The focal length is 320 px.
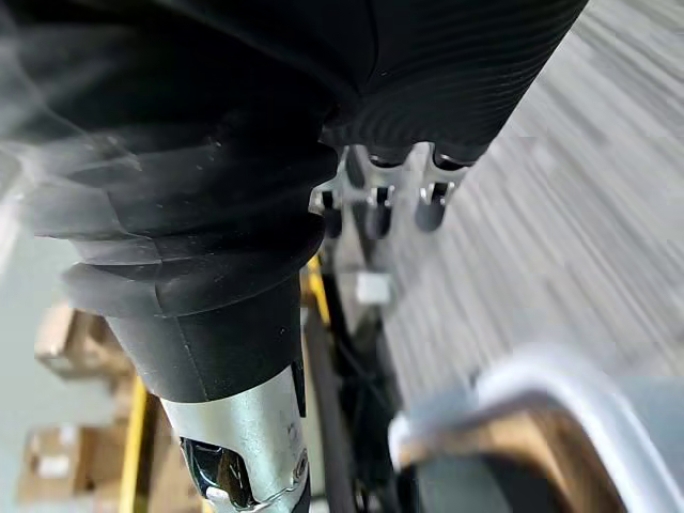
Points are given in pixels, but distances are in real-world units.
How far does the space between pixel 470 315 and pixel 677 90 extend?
0.734 metres

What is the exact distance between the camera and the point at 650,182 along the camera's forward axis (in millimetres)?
570

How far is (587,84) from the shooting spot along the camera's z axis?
26.26 inches

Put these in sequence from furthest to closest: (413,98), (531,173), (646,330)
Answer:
1. (531,173)
2. (646,330)
3. (413,98)

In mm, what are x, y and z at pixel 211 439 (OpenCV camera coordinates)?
(-31, 43, 82)

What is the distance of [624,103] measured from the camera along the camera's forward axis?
601 mm

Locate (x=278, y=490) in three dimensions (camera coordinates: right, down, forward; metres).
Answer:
(-0.016, 0.063, 0.093)

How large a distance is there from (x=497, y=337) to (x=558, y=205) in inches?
16.47

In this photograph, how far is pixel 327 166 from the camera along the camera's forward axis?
70 millimetres

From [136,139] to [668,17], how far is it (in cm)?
85.7

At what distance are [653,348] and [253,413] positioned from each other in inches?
31.00

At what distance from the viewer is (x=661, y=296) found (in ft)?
1.855

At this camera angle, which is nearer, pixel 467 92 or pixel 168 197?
pixel 168 197

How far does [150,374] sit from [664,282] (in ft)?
2.584

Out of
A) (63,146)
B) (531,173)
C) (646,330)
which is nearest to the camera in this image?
(63,146)

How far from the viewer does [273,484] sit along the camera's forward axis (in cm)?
9.1

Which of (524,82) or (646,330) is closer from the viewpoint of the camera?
(524,82)

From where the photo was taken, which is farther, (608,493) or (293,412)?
(608,493)

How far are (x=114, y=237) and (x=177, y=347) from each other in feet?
0.084

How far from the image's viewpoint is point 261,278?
63 mm

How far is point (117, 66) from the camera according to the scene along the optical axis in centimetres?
4.0

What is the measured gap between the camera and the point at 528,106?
809mm

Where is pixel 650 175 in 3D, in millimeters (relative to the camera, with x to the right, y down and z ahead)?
(561, -170, 569)
